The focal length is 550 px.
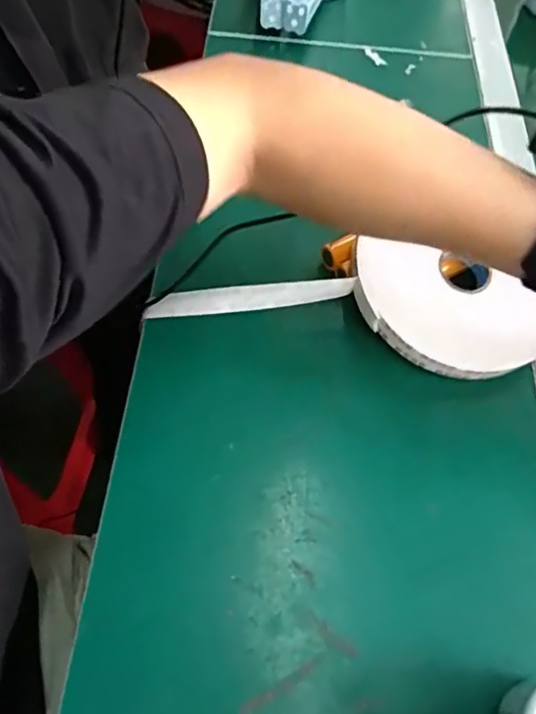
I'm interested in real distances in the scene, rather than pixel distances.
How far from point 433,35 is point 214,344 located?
54.3 cm

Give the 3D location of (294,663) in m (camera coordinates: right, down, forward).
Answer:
(0.015, 0.175, 0.313)

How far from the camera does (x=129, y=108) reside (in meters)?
0.249

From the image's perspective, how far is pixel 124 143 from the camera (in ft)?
0.796

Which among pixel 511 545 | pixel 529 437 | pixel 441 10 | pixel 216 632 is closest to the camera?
pixel 216 632

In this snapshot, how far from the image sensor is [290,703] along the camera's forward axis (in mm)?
302

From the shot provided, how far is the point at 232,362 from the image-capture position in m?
0.412

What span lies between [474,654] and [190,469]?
20.3 cm

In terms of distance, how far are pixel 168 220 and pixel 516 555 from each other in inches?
11.77

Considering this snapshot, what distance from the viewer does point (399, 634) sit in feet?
1.063

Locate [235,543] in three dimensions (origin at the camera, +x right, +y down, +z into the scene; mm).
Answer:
(-20, 117, 346)

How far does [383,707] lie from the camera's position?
30.4 centimetres

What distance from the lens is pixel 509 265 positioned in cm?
30.9

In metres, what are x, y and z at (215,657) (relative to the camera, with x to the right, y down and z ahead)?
(-0.030, 0.172, 0.314)

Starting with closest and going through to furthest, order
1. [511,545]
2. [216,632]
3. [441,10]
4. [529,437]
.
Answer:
[216,632] < [511,545] < [529,437] < [441,10]

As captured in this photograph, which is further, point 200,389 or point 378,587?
point 200,389

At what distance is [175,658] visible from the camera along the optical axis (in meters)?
0.313

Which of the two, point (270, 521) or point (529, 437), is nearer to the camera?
point (270, 521)

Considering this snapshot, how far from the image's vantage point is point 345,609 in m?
0.328

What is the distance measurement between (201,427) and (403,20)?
0.609 m

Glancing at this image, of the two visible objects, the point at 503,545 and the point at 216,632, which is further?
the point at 503,545

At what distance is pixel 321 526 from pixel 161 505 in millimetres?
104

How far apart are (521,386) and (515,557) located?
0.400ft
